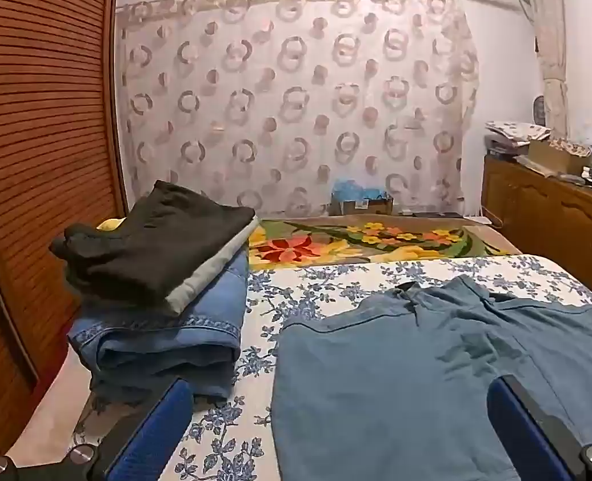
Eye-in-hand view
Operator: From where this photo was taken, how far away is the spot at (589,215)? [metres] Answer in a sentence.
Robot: In this image, the depth of the spot at (589,215) is roughly 1.18 metres.
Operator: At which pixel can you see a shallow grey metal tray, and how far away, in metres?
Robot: I can't find the shallow grey metal tray in this picture.
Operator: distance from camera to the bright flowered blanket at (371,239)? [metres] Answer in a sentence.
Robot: Measured from the camera, the bright flowered blanket at (371,239) is 1.30 metres away.
